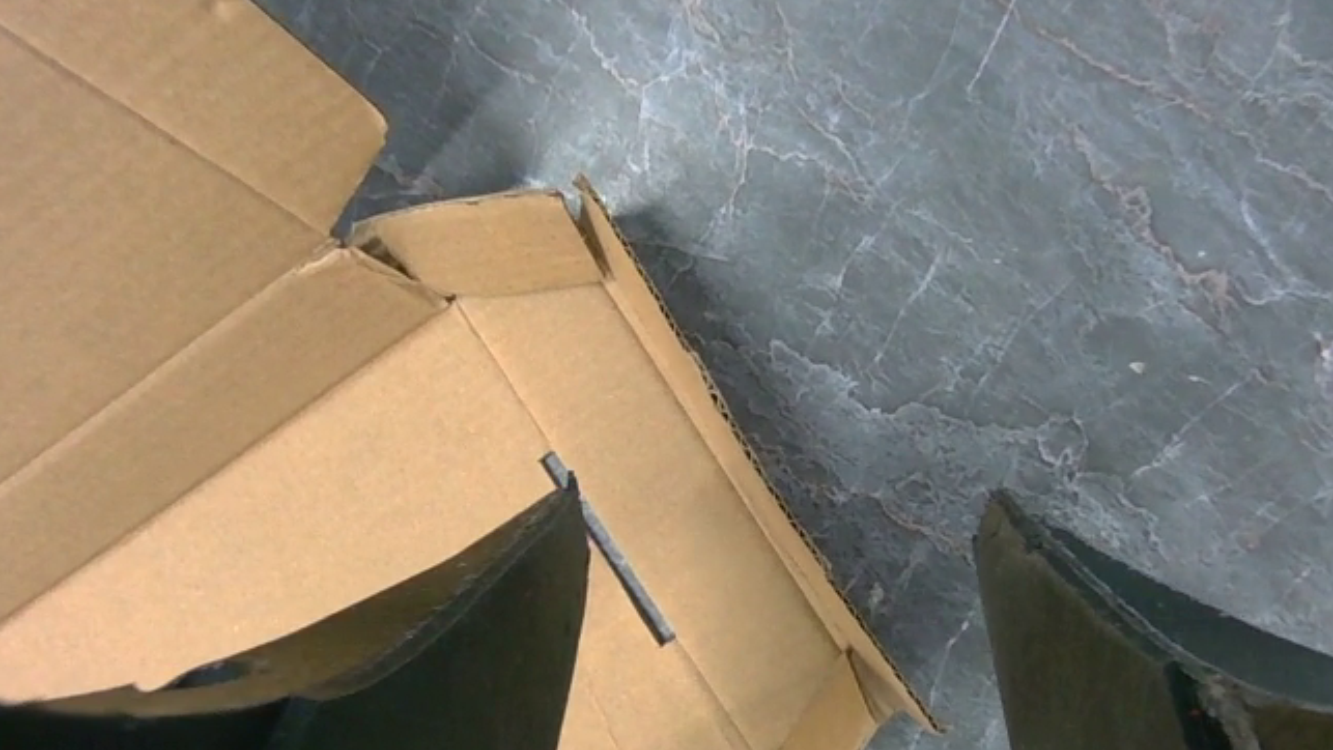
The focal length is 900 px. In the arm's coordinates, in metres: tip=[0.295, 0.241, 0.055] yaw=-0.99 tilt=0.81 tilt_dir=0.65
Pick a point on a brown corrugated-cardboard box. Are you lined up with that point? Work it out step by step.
Brown corrugated-cardboard box: at (241, 411)
Spot straight below the gripper: (796, 464)
Gap right in the picture ≈ -0.122 m
Gap up in the picture ≈ 0.011 m
Picture right, in the arm's axes = (cos(yaw), sin(yaw)) = (cos(-0.99), sin(-0.99)) = (0.549, -0.836)
Picture up, in the arm's axes = (-sin(yaw), cos(yaw)) = (0.836, 0.549)
Move = gap right * picture right + gap up * picture up = -0.122 * (0.549, -0.836) + 0.011 * (0.836, 0.549) = (-0.058, 0.108) m
Goal = tip + move = (0.295, 0.241) + (-0.058, 0.108) = (0.237, 0.349) m
Length of the move = sqrt((-0.058)^2 + 0.108^2) = 0.123 m
Lined up (within 0.02 m)? 0.123 >= 0.02, so no
